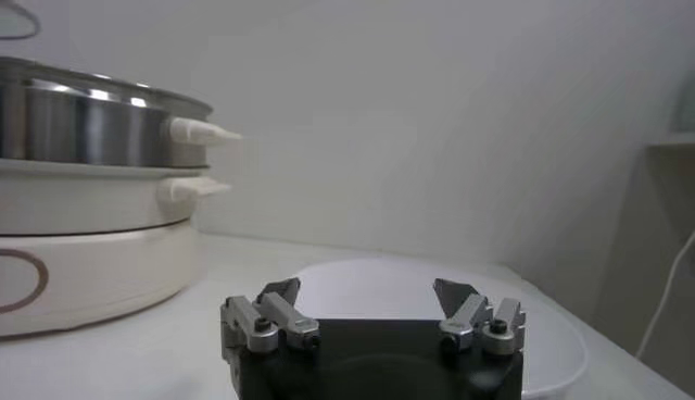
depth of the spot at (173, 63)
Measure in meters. Roughly 0.675 m.
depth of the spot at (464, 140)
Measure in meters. Roughly 0.681 m.
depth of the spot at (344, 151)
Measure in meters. Roughly 0.688 m.
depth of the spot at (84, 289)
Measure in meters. Roughly 0.300 m.
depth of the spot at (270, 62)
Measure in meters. Roughly 0.667 m.
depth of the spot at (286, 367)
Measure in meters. Roughly 0.132 m.
